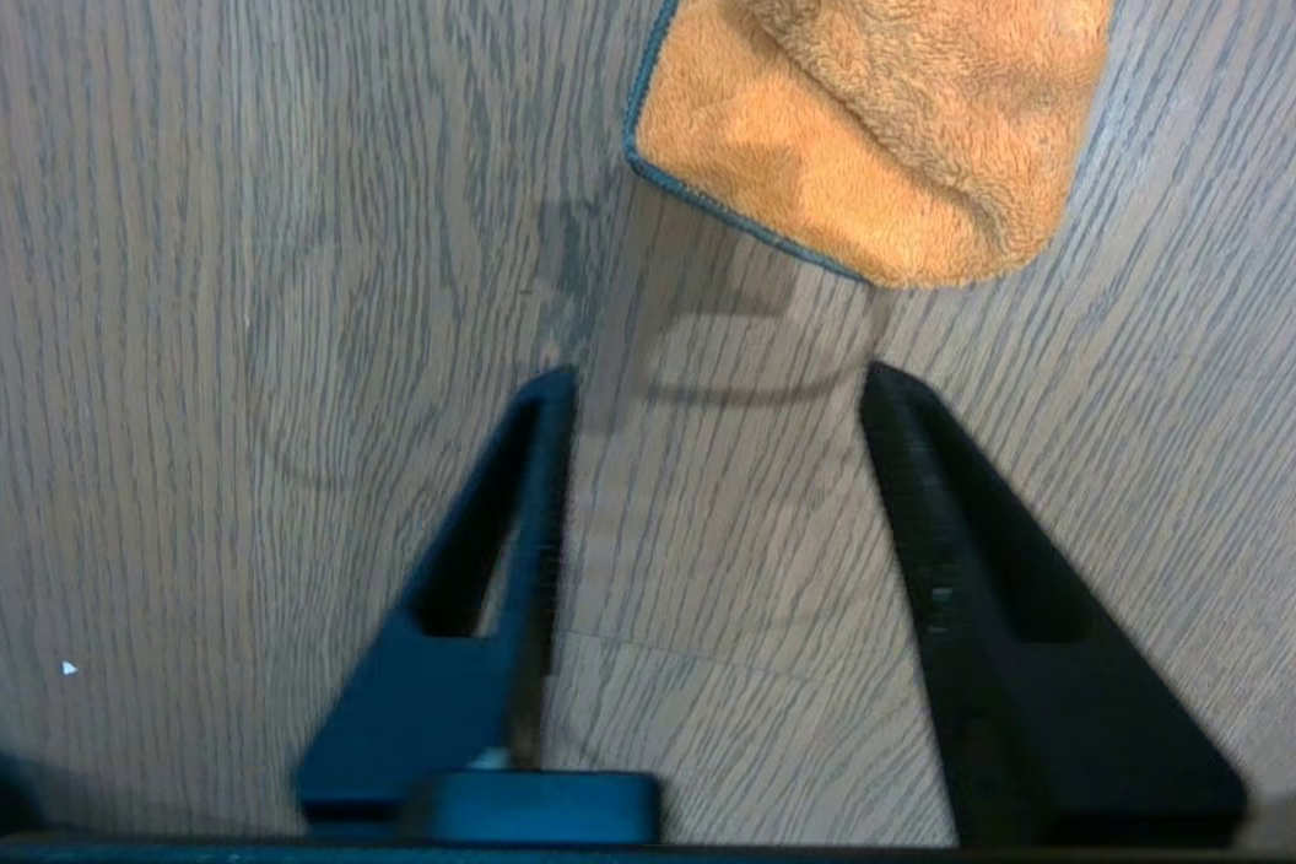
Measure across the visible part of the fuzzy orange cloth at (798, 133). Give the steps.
Actual size ≈ 13.2 cm
Opposite edges: (627, 133), (1083, 133)
Apparent size = 1083 - 627 = 456 px
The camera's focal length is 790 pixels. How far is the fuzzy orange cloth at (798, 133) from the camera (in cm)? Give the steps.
Distance = focal length * actual size / apparent size = 790 * 13.2 / 456 = 22.9 cm
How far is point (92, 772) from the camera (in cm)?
40.5
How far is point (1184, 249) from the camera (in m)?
0.256
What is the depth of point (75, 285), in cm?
28.5
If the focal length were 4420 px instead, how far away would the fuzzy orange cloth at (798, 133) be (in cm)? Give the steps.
Distance = focal length * actual size / apparent size = 4420 * 13.2 / 456 = 127.9 cm
